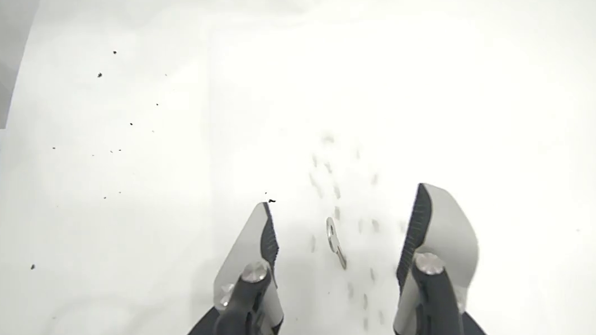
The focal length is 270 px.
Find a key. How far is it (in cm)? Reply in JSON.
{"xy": [336, 243], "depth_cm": 16.0}
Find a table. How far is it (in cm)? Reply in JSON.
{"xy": [468, 89], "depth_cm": 19.2}
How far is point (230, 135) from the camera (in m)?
0.174
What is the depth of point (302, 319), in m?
0.150
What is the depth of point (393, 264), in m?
0.159
